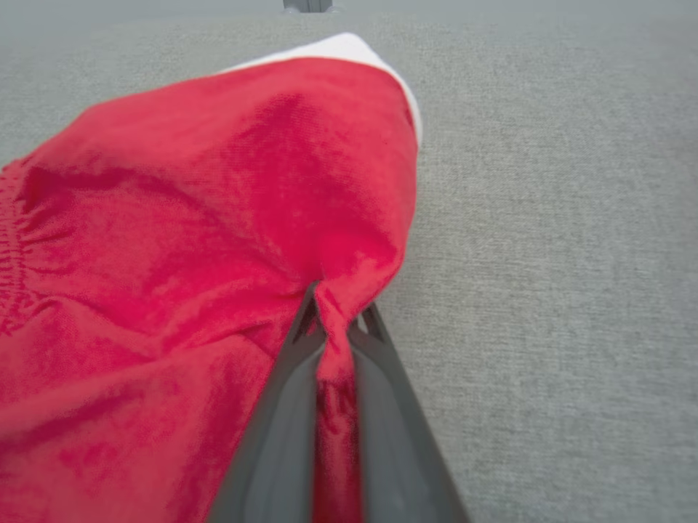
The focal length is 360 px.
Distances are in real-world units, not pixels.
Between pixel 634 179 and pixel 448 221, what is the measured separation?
0.091 m

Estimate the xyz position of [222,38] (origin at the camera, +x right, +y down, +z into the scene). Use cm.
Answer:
(-8.9, -15.8, 24.3)

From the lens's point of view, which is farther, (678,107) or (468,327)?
(678,107)

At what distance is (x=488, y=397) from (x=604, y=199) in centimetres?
10.6

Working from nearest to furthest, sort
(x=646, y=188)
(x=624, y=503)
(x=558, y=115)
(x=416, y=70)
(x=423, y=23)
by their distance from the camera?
(x=624, y=503)
(x=646, y=188)
(x=558, y=115)
(x=416, y=70)
(x=423, y=23)

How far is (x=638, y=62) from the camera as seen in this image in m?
0.220

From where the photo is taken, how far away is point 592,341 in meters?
0.133

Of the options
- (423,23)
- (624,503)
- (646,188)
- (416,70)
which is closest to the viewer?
(624,503)

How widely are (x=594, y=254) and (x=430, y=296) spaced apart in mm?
70

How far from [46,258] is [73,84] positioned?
0.171 m

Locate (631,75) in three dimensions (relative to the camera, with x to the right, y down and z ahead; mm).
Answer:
(163, -108, 212)

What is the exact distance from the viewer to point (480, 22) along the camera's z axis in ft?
0.815

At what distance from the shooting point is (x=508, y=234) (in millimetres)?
154

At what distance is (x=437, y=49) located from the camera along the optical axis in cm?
22.8

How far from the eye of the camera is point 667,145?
0.180m

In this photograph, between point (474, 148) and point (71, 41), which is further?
point (71, 41)

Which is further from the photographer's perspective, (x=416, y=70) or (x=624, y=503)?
(x=416, y=70)

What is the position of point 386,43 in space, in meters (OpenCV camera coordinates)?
(0.024, -0.143, 0.234)

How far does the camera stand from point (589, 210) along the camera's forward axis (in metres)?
0.160

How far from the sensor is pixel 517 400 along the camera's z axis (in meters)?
0.124

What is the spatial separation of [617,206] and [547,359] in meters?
0.081

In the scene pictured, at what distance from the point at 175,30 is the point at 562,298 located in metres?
0.305

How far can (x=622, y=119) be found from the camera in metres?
0.190
